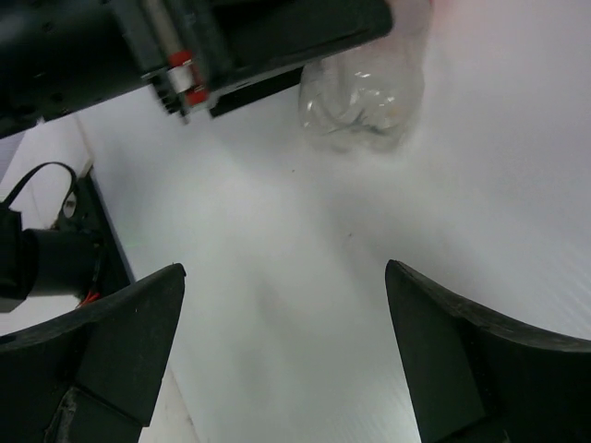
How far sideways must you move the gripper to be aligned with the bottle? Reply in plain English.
The arm's lateral step to align the jaws with the bottle is 4.5 cm right.

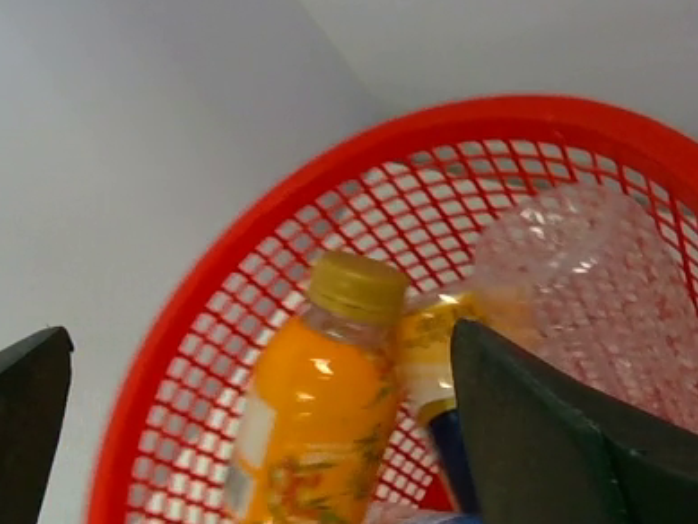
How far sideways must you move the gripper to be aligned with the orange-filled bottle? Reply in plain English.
The arm's lateral step to align the jaws with the orange-filled bottle is 1.9 cm right.

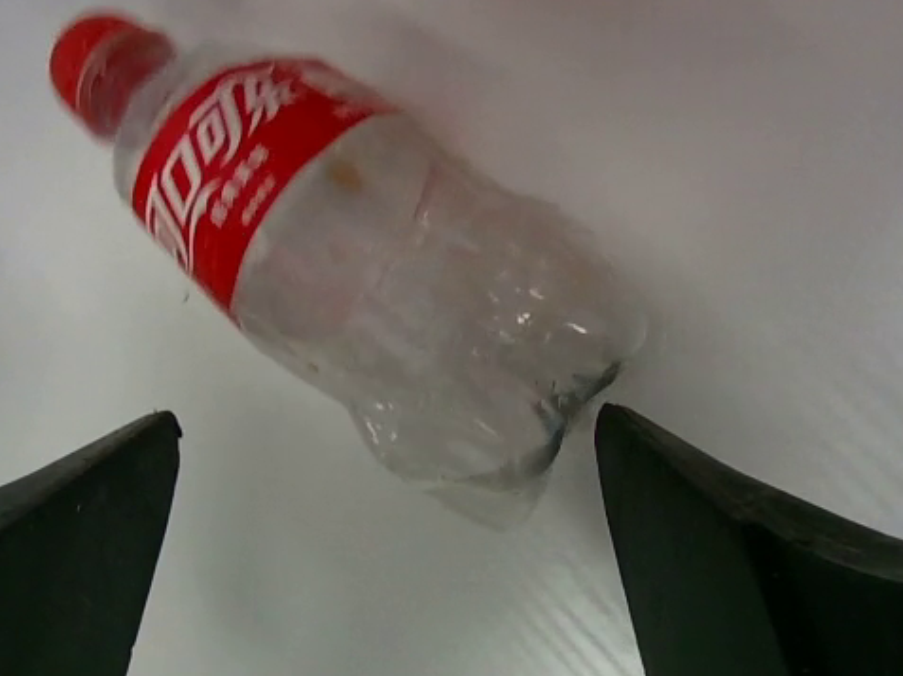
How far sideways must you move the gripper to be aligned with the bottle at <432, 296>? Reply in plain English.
The arm's lateral step to align the jaws with the bottle is 0.9 cm right.

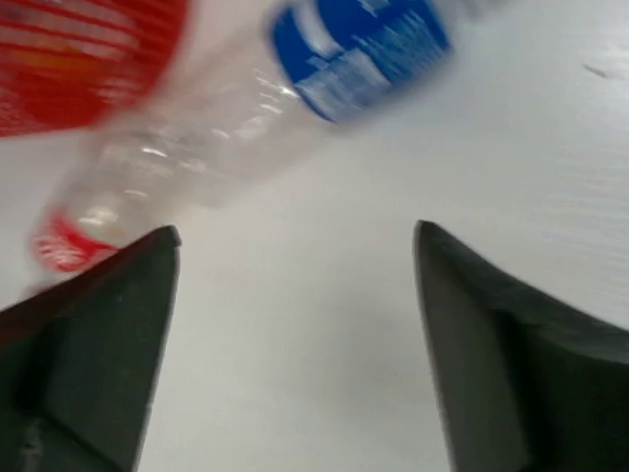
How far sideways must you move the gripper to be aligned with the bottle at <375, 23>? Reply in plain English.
The arm's lateral step to align the jaws with the bottle at <375, 23> is 2.9 cm right.

